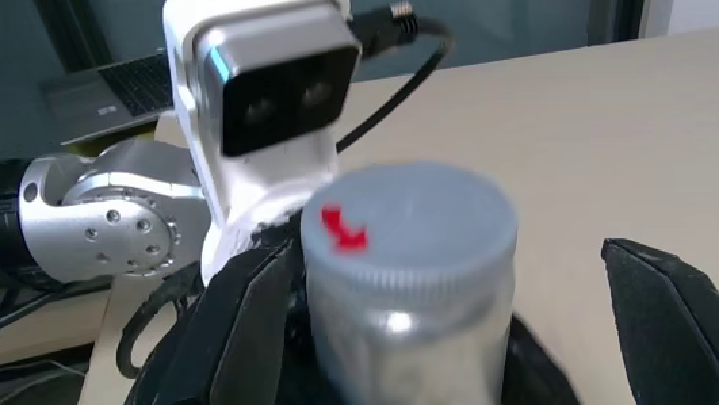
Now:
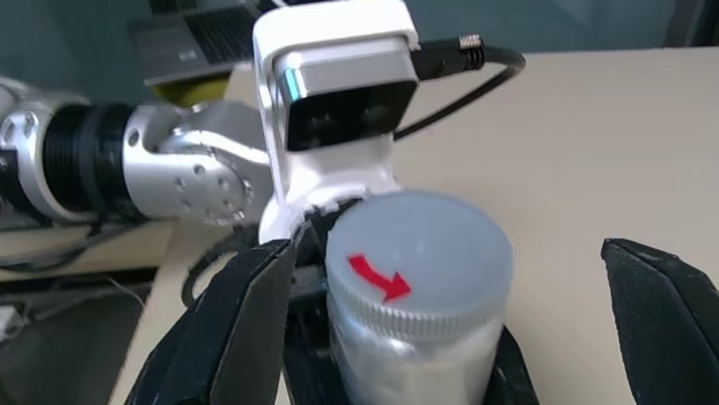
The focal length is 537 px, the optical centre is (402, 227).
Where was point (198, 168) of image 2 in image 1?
[112, 214]
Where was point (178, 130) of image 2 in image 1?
[83, 177]
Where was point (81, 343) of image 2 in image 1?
out of view
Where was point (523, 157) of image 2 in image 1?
[471, 168]
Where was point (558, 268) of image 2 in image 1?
[526, 273]
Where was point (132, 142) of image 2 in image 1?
[28, 198]
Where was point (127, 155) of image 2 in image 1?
[25, 213]
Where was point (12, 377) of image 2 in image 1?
out of view
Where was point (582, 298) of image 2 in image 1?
[556, 300]
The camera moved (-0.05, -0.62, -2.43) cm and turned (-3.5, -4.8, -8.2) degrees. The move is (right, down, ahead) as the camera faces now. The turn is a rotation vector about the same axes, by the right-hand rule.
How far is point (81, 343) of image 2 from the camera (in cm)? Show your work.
In image 1: out of view, so can't triangulate
Estimated depth ~ 130.1 cm
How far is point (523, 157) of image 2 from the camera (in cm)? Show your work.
In image 1: (471, 168)
Lens distortion: small
With the camera's turn undone = (471, 168) rotated by (3.5, 4.8, 8.2) degrees = (528, 147)
Parallax in y = 147 - 157 = -10 px
Pixels from centre = 147 - 227 = -80 px
Depth = (focal length * move down - pixels from centre * move ahead) / parallax = (537 * (-0.62) - (-80) * (-2.43)) / (-10) = (-332.94 - 194.4) / (-10) = -527.34 / (-10) = 52.7 cm
